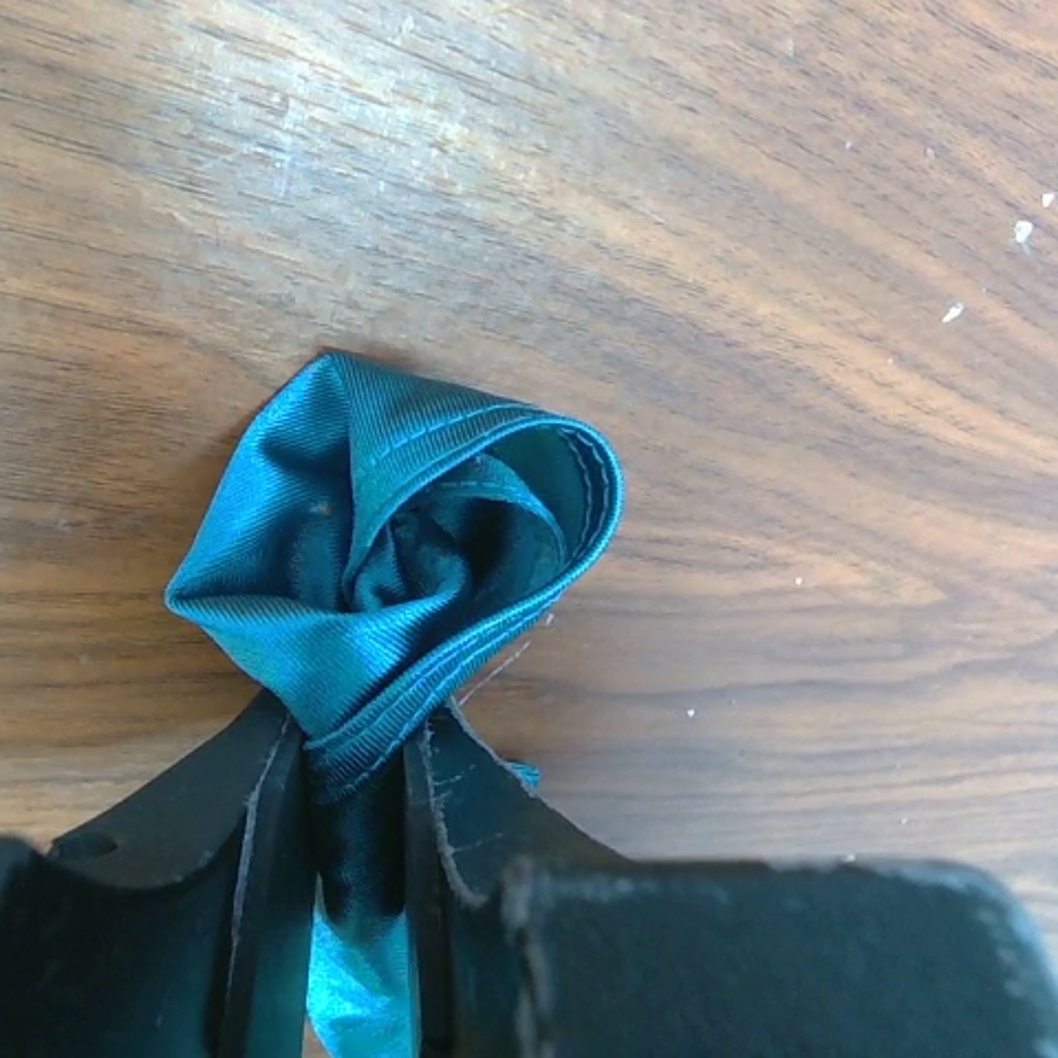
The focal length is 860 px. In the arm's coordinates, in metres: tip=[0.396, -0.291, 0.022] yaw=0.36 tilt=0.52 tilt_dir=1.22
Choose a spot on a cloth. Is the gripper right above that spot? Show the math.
Cloth: at (400, 519)
Going straight down, the gripper lands at: (352, 657)
Error right in the picture ≈ 0.002 m
Error up in the picture ≈ 0.036 m
Picture right, in the arm's axes = (cos(yaw), sin(yaw)) = (cos(0.36), sin(0.36)) = (0.936, 0.352)
Picture up, in the arm's axes = (-sin(yaw), cos(yaw)) = (-0.352, 0.936)
Move = error right · picture right + error up · picture up = 0.002 · (0.936, 0.352) + 0.036 · (-0.352, 0.936) = (-0.011, 0.034) m
Target = tip + move = (0.396, -0.291) + (-0.011, 0.034) = (0.385, -0.257) m
Length of the move = √((-0.011)² + 0.034²) = 0.036 m
Lined up (within 0.02 m)? 0.036 ≥ 0.02, so no
